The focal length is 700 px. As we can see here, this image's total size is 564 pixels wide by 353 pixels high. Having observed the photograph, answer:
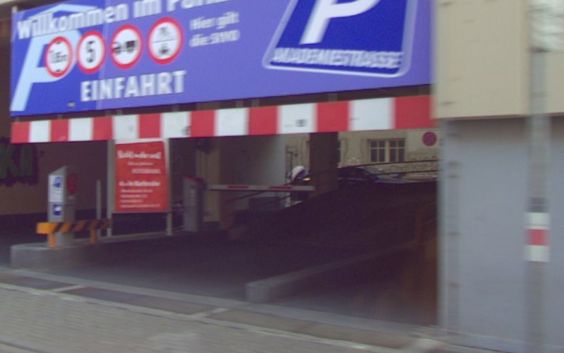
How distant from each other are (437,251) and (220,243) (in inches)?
155

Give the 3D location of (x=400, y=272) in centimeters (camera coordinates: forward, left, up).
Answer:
(1147, -174, -141)

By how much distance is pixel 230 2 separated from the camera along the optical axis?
26.1 ft

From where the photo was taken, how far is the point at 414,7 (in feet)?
22.9

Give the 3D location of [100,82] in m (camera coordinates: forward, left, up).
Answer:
(8.89, 2.32, 1.18)

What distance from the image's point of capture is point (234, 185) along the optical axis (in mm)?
15366

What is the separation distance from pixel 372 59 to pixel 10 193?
1230cm

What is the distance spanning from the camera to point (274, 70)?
25.2 feet

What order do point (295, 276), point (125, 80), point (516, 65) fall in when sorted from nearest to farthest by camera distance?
1. point (516, 65)
2. point (125, 80)
3. point (295, 276)

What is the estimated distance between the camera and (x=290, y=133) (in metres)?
7.62

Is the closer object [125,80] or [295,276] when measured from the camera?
[125,80]

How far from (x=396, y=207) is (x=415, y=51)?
1116cm

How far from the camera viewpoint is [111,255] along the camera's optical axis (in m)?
11.5

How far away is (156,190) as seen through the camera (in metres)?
13.1

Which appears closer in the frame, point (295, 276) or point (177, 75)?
point (177, 75)

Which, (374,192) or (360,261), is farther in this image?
(374,192)

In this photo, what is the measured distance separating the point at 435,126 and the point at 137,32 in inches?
149

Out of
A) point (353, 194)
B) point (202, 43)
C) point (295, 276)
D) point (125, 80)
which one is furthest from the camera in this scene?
point (353, 194)

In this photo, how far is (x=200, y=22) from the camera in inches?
320

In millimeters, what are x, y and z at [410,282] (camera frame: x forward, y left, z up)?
(10306, -1687, -1404)

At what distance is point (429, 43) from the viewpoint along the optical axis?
273 inches

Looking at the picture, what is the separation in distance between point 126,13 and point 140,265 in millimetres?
4208

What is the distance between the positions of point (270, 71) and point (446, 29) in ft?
6.08
